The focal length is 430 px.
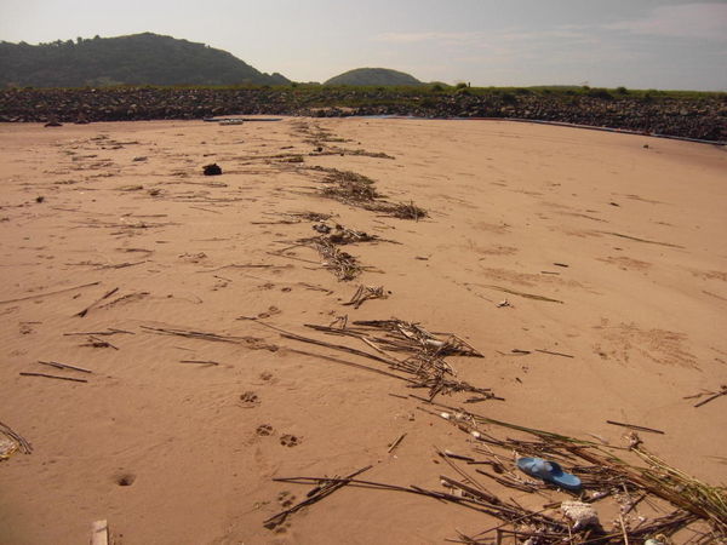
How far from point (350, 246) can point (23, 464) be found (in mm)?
3523

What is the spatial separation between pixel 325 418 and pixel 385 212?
4.20 meters

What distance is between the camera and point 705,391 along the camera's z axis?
3.22 meters

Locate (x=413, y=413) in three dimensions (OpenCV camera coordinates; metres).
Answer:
(0.32, 0.89, 2.73)

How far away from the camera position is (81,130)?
51.8 ft

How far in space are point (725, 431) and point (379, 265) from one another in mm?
3059

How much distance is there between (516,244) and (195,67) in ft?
265

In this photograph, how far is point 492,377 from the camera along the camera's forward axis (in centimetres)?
313

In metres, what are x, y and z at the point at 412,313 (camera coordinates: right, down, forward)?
(0.43, 0.36, 3.81)

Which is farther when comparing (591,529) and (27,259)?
(27,259)

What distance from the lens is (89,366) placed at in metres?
2.99

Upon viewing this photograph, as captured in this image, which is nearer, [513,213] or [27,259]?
[27,259]

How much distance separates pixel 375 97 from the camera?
93.5 feet

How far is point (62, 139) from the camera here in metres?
13.0

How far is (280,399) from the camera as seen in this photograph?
2783mm

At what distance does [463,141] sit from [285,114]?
11.3 meters

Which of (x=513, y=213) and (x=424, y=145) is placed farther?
(x=424, y=145)

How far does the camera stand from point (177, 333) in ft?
11.0

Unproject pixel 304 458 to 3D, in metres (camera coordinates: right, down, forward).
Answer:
(-0.33, 1.03, 2.39)

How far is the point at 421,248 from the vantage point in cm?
525

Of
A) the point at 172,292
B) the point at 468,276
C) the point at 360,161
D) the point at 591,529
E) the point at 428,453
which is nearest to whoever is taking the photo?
the point at 591,529

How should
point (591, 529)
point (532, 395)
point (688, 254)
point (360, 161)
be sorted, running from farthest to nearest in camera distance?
point (360, 161), point (688, 254), point (532, 395), point (591, 529)

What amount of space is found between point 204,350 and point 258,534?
153 cm
